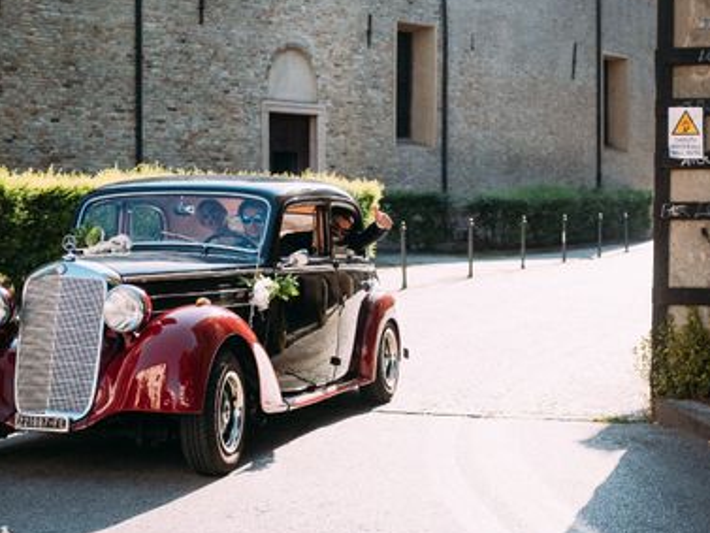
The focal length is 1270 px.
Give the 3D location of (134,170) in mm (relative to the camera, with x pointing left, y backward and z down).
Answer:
(3787, -21811, -1648)

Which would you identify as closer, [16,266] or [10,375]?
[10,375]

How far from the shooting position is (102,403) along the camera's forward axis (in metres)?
6.66

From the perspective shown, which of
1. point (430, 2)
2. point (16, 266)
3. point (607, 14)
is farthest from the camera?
point (607, 14)

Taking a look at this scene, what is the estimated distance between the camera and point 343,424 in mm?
8580

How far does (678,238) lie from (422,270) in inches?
526

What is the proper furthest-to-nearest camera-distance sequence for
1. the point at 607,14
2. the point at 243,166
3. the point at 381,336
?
1. the point at 607,14
2. the point at 243,166
3. the point at 381,336

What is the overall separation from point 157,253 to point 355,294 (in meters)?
1.76

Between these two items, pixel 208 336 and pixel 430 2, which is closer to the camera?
pixel 208 336

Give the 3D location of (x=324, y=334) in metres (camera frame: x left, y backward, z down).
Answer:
(0.20, -8.50, 0.46)

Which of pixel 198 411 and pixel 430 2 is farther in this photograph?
pixel 430 2

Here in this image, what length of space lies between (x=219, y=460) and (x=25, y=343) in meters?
1.24

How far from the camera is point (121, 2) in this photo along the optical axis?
78.6 ft

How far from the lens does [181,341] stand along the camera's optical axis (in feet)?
21.8

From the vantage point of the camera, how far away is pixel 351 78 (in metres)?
29.5

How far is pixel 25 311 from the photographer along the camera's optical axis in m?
6.91

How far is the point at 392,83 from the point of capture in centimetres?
3057

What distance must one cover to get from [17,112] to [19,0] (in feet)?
6.38

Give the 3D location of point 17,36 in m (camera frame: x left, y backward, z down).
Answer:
(5.88, -22.22, -4.00)

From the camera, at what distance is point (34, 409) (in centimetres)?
681

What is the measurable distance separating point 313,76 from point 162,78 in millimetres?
4684

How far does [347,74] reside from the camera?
96.4ft

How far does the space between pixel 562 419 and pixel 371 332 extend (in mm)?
1495
